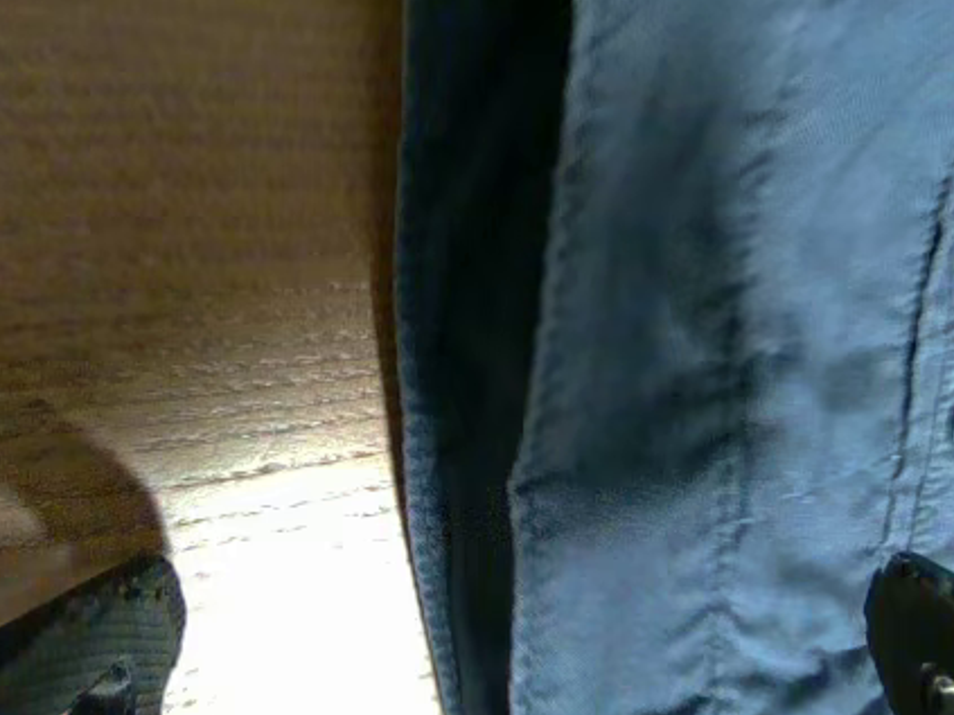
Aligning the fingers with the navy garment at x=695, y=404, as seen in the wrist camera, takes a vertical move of 1.4 centimetres up.
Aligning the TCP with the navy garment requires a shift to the right.
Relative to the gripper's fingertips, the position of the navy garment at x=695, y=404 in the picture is higher.
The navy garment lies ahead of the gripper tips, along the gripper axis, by 2.4 centimetres.
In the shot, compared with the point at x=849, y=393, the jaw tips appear lower.
